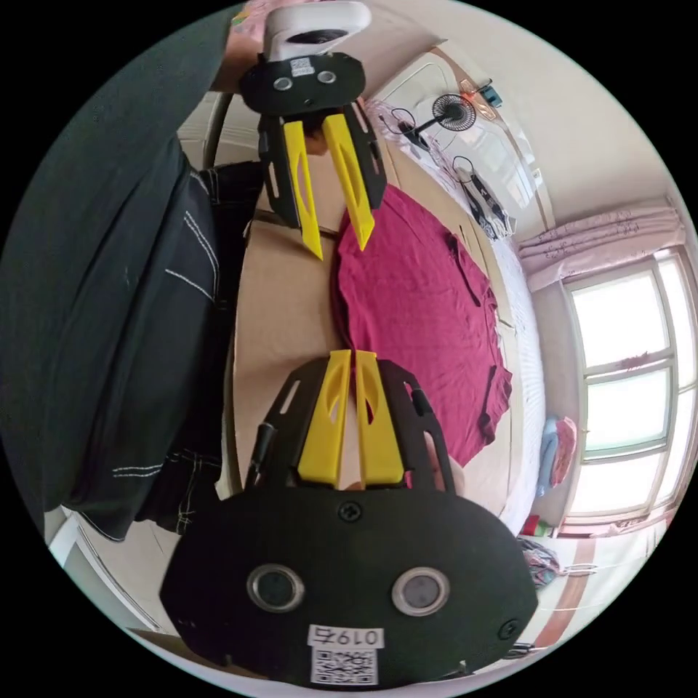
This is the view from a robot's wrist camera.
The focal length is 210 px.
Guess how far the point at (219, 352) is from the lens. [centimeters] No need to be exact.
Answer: 24 centimetres
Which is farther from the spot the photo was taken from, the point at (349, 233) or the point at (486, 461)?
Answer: the point at (486, 461)
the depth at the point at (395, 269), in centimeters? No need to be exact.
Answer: 38 centimetres
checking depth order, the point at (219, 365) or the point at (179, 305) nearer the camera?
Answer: the point at (179, 305)
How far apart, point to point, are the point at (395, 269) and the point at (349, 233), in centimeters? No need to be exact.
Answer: 11 centimetres
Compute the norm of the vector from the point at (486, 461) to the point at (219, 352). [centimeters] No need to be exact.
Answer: 78 centimetres
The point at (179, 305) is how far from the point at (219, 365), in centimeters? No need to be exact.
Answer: 9 centimetres
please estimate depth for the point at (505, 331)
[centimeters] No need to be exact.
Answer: 89 centimetres
